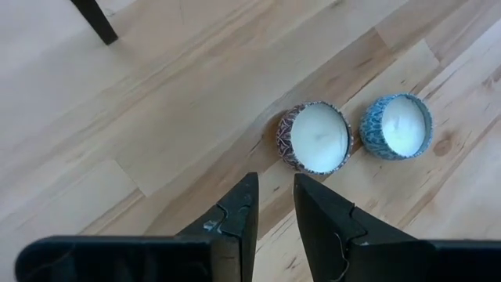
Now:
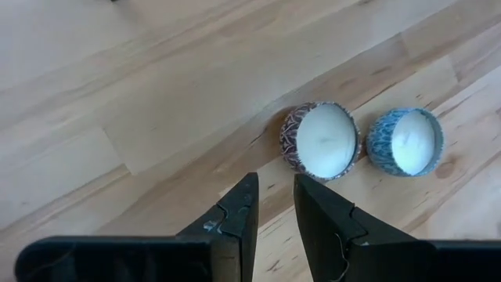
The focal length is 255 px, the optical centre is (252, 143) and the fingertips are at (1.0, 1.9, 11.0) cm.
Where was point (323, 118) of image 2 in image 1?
[314, 117]
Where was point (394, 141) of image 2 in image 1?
[385, 127]
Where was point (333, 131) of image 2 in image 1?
[325, 127]
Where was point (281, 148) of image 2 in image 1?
[279, 151]
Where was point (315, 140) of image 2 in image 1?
[310, 138]
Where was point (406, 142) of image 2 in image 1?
[397, 126]
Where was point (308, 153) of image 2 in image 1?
[304, 152]
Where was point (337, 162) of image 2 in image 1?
[333, 156]
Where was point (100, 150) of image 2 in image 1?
[115, 178]
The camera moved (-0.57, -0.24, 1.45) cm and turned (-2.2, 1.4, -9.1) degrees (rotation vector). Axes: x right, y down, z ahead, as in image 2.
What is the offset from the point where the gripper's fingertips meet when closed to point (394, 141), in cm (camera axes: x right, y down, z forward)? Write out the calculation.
Same point in image 1: (385, 127)
Lens distortion: small
Without the rotation = (385, 127) rotated by (2.2, -1.4, 9.1) degrees = (379, 138)
Shift in x = 379 − 394 = -15 px
Pixels from centre = 379 − 252 = 127 px
Depth = (focal length × move right − pixels from centre × move ahead) ÷ shift = (255 × (-0.57) − 127 × 1.45) ÷ (-15) = (-145.35 − 184.15) ÷ (-15) = -329.5 ÷ (-15) = 22.0 cm
Right of the camera ≈ 12.5 cm
Down from the camera ≈ -0.2 cm
Offset = (right, down, depth) − fingertips = (12.5, -0.2, 22.0) − (1.0, 1.9, 11.0) = (11.5, -2.1, 11.0) cm
Between the fingers? no
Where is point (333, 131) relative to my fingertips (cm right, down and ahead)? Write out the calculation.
Same point in image 1: (325, 127)
Lens distortion: small
Without the rotation = (325, 127) rotated by (2.2, -1.4, 9.1) degrees = (321, 129)
Shift in x = 321 − 333 = -12 px
Pixels from centre = 321 − 252 = 69 px
Depth = (focal length × move right − pixels from centre × move ahead) ÷ shift = (255 × (-0.57) − 69 × 1.45) ÷ (-12) = (-145.35 − 100.05) ÷ (-12) = -245.4 ÷ (-12) = 20.4 cm
Right of the camera = (x − centre x) × depth ÷ focal length = (333 − 252) × 20.4 ÷ 255 = 6.5 cm
Down from the camera = (y − centre y) × depth ÷ focal length = (131 − 143) × 20.4 ÷ 255 = -1.0 cm
Offset = (right, down, depth) − fingertips = (6.5, -1.0, 20.4) − (1.0, 1.9, 11.0) = (5.5, -2.9, 9.4) cm
Between the fingers? no
